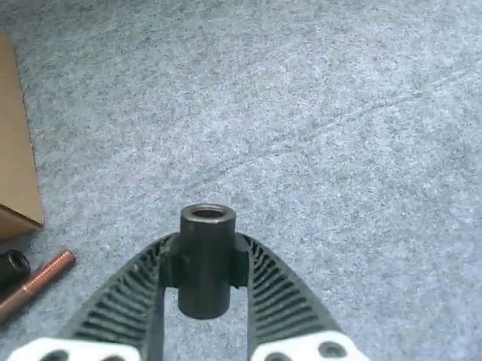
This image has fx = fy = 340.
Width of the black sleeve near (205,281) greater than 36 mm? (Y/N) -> N
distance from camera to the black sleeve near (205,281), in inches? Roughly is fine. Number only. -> 4
